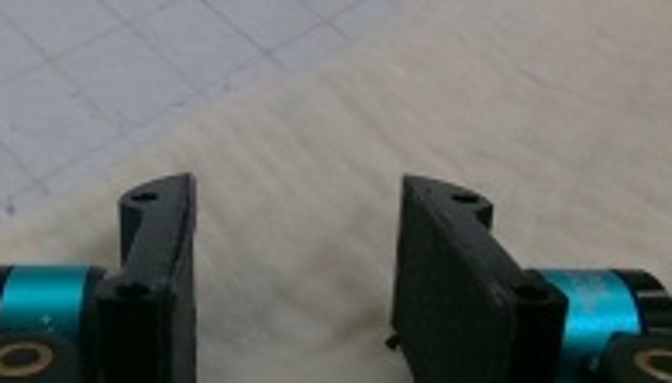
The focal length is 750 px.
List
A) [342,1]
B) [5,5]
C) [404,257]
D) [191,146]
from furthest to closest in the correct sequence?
[342,1] → [5,5] → [191,146] → [404,257]

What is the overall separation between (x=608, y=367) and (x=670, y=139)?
0.104 meters

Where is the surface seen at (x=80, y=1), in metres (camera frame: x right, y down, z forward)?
(-0.056, -0.042, 0.158)

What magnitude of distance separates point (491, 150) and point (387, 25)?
1.72 inches

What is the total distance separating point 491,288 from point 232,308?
0.041m

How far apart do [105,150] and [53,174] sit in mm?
11

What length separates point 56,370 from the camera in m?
0.065

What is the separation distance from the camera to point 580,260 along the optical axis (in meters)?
0.128

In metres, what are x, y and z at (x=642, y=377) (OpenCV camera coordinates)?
(0.027, 0.017, 0.072)

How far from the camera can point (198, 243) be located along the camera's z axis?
0.111 metres

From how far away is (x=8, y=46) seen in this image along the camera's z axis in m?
0.144

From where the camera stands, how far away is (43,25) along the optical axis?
150 mm

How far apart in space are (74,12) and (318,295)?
0.088 m

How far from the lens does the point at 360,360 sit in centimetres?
10.3

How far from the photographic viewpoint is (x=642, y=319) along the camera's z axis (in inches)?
3.33

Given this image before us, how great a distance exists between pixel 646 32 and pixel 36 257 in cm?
15.3

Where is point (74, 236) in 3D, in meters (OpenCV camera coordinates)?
(-0.040, 0.007, 0.111)

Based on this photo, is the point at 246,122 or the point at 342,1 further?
the point at 342,1

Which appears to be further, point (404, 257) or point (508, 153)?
point (508, 153)

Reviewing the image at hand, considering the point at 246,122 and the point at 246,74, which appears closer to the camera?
the point at 246,122

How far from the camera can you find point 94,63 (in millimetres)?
148

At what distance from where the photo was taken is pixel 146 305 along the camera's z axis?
0.070m

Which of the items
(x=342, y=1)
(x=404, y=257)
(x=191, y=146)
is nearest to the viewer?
(x=404, y=257)
